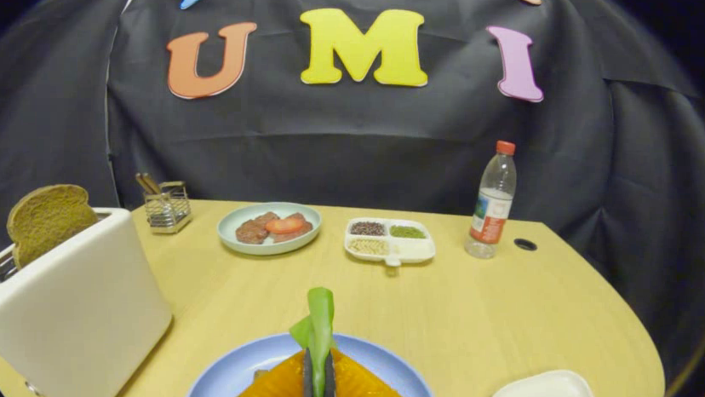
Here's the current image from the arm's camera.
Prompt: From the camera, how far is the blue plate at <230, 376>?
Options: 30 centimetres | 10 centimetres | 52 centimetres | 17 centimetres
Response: 17 centimetres

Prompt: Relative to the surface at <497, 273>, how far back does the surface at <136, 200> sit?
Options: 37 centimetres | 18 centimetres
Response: 37 centimetres

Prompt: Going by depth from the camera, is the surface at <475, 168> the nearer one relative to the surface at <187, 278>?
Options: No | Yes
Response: No

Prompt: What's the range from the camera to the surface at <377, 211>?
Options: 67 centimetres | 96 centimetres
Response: 67 centimetres

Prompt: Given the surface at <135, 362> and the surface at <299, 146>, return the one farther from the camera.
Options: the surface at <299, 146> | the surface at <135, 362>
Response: the surface at <299, 146>

